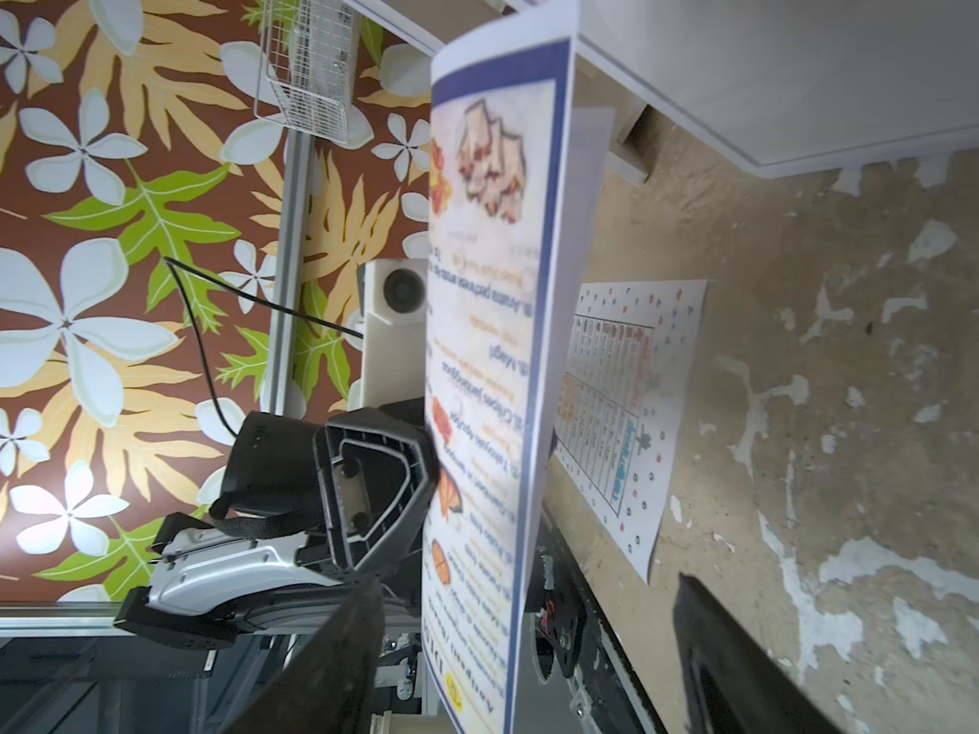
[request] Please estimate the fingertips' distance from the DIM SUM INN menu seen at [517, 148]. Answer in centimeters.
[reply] 9 cm.
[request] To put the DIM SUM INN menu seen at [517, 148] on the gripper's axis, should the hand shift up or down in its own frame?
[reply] Up.
